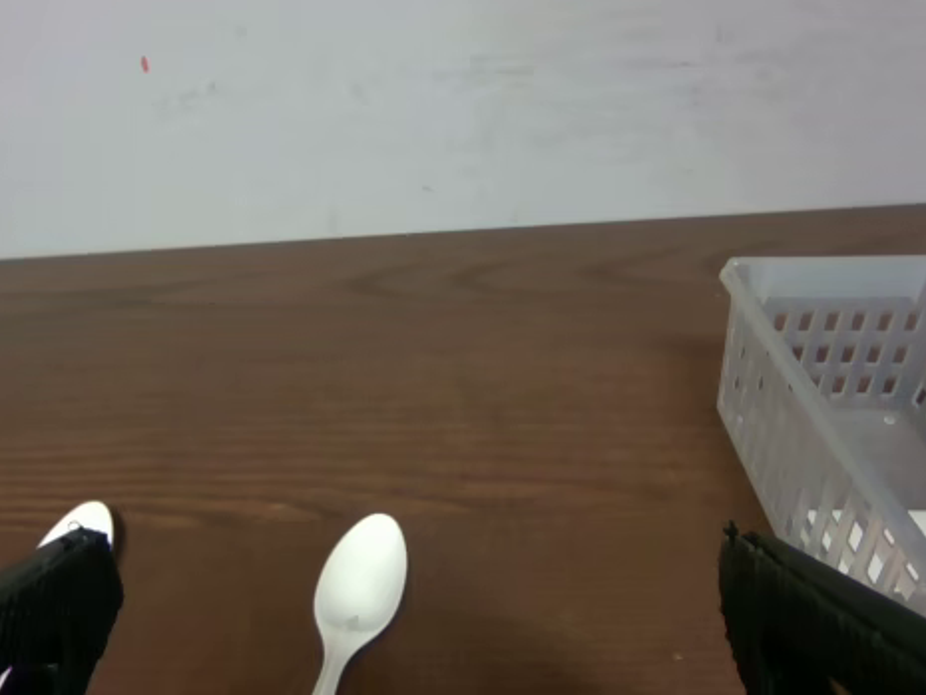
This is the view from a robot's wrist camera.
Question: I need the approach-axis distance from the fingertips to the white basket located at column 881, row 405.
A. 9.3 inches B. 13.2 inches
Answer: A

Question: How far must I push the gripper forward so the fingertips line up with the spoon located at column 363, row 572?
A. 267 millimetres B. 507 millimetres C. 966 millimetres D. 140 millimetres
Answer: D

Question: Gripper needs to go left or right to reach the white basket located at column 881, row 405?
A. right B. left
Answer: A

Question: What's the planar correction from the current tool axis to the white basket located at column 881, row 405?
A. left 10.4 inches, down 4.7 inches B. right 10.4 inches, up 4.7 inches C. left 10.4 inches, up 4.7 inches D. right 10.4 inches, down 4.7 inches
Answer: D

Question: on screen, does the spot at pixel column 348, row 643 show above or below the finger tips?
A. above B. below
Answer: B

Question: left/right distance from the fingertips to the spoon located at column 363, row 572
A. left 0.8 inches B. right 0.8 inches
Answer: A

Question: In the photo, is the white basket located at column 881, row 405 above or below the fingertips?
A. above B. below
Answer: A

